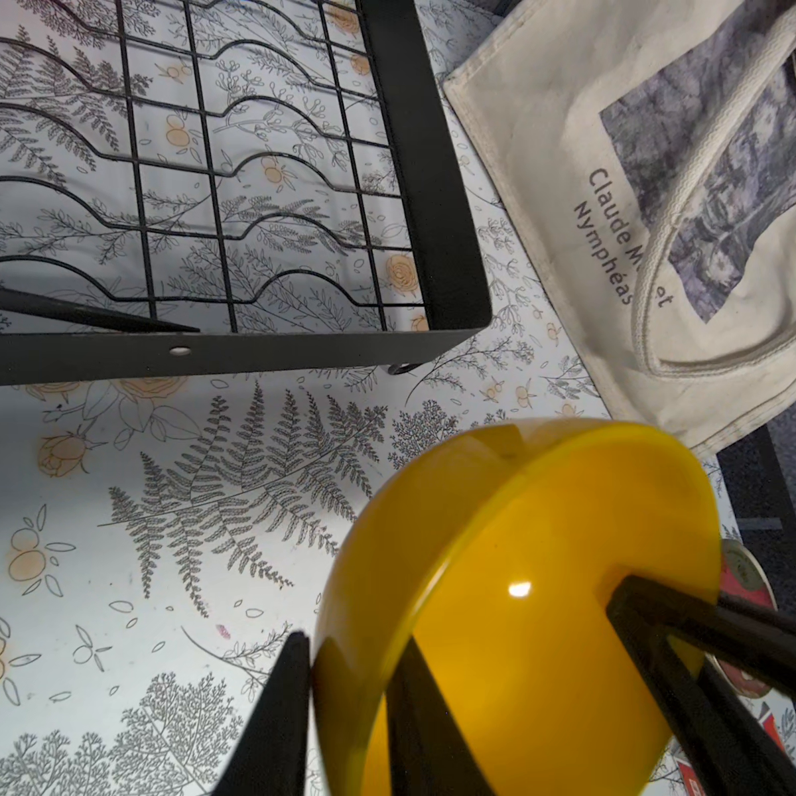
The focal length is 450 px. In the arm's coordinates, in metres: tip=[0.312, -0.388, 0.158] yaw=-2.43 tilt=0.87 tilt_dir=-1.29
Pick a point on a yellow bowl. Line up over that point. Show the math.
Yellow bowl: pixel (532, 670)
Spot straight below the gripper: (343, 648)
Offset right in the image ≈ 0.071 m
Offset up in the image ≈ -0.014 m
Image right, in the arm's axes = (cos(yaw), sin(yaw)) = (cos(-2.43), sin(-2.43)) = (-0.757, -0.653)
Image up, in the arm's axes = (-sin(yaw), cos(yaw)) = (0.653, -0.757)
Move = offset right × image right + offset up × image up = 0.071 × (-0.757, -0.653) + (-0.014) × (0.653, -0.757) = (-0.063, -0.036) m
Target = tip + move = (0.312, -0.388) + (-0.063, -0.036) = (0.249, -0.424) m
Distance to move = √((-0.063)² + (-0.036)²) = 0.073 m
Lined up before the move (within 0.02 m)? 0.073 ≥ 0.02, so no
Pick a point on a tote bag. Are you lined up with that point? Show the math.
Tote bag: pixel (661, 147)
Spot straight below the gripper: (343, 648)
Offset right in the image ≈ 0.243 m
Offset up in the image ≈ 0.251 m
Image right, in the arm's axes = (cos(yaw), sin(yaw)) = (cos(-2.43), sin(-2.43)) = (-0.757, -0.653)
Image up, in the arm's axes = (-sin(yaw), cos(yaw)) = (0.653, -0.757)
Move = offset right × image right + offset up × image up = 0.243 × (-0.757, -0.653) + 0.251 × (0.653, -0.757) = (-0.020, -0.349) m
Target = tip + move = (0.312, -0.388) + (-0.020, -0.349) = (0.292, -0.737) m
Distance to move = √((-0.020)² + (-0.349)²) = 0.350 m
Lined up (within 0.02 m)? 0.350 ≥ 0.02, so no
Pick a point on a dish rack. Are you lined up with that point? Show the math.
Dish rack: pixel (24, 192)
Spot straight below the gripper: (343, 648)
Offset right in the image ≈ -0.106 m
Offset up in the image ≈ 0.173 m
Image right, in the arm's axes = (cos(yaw), sin(yaw)) = (cos(-2.43), sin(-2.43)) = (-0.757, -0.653)
Image up, in the arm's axes = (-sin(yaw), cos(yaw)) = (0.653, -0.757)
Move = offset right × image right + offset up × image up = -0.106 × (-0.757, -0.653) + 0.173 × (0.653, -0.757) = (0.193, -0.062) m
Target = tip + move = (0.312, -0.388) + (0.193, -0.062) = (0.505, -0.450) m
Distance to move = √(0.193² + (-0.062)²) = 0.203 m
Lined up (within 0.02 m)? 0.203 ≥ 0.02, so no
